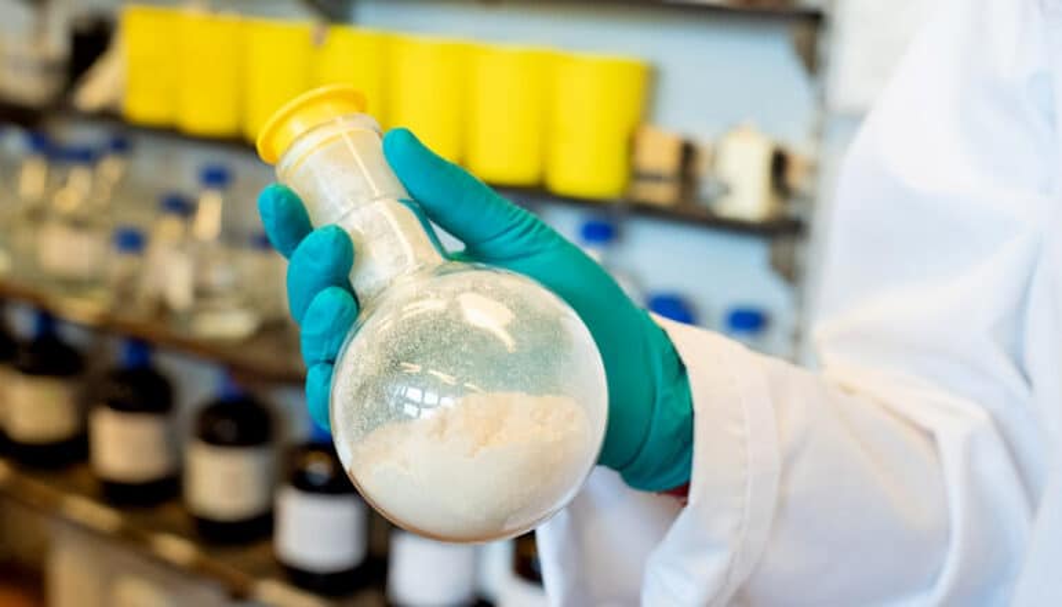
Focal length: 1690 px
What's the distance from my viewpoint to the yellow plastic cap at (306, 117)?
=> Relative to the camera, the yellow plastic cap at (306, 117) sits at a depth of 545 mm.
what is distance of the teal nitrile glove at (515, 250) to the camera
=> From where the picture was taken, the teal nitrile glove at (515, 250) is about 580 mm away.
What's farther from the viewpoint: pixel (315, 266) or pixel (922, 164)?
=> Out of pixel (315, 266) and pixel (922, 164), the one further from the camera is pixel (922, 164).
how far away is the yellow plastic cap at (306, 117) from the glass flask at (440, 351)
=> As the crow flies, the glass flask at (440, 351) to the yellow plastic cap at (306, 117) is 95 mm.
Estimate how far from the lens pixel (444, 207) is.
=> In this image, the depth of pixel (444, 207) is roughly 561 mm.
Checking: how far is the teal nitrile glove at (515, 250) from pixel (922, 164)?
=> In the real scene, the teal nitrile glove at (515, 250) and pixel (922, 164) are separated by 183 mm, point to point.
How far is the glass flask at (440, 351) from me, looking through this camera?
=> The glass flask at (440, 351) lies at roughly 506 mm from the camera.
